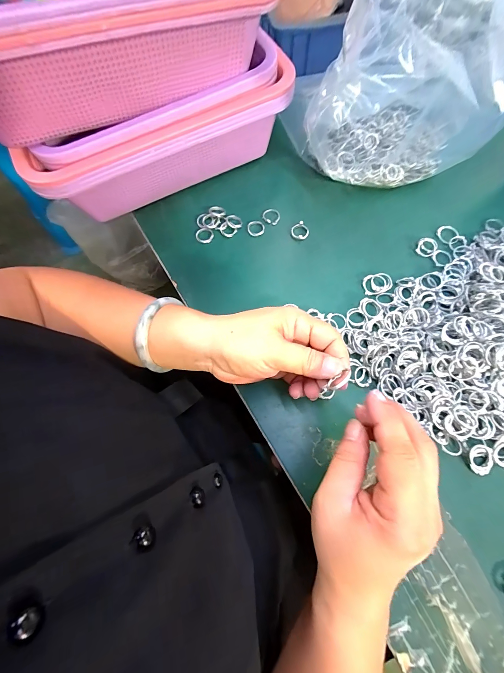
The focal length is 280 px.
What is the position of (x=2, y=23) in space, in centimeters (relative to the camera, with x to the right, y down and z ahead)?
(-15.6, -19.5, 17.6)

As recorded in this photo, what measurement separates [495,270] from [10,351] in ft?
1.368

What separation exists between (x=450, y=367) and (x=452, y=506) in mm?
117

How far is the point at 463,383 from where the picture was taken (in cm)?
25.2

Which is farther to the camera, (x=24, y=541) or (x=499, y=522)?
(x=499, y=522)

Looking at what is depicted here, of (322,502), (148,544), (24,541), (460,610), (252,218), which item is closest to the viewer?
(24,541)

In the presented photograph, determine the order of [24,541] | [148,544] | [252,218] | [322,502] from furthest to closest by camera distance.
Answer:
[252,218], [322,502], [148,544], [24,541]

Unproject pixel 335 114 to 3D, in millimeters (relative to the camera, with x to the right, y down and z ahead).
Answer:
(94, -250, 318)

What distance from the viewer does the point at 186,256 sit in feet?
1.122

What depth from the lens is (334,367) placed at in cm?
20.8

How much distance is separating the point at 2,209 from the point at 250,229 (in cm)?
161.8

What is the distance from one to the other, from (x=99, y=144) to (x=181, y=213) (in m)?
0.110

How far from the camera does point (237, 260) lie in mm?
336

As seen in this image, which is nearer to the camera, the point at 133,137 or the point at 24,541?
the point at 24,541

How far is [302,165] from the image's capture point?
1.240 ft

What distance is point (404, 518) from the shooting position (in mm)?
148

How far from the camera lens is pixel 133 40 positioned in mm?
214

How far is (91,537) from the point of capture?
13.0 centimetres

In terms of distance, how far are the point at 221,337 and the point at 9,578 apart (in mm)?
154

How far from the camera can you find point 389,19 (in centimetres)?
30.3

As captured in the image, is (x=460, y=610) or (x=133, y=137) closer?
(x=460, y=610)

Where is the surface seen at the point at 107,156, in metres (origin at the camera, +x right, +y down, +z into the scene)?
(-0.140, -0.174, 0.274)

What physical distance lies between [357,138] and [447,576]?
465mm
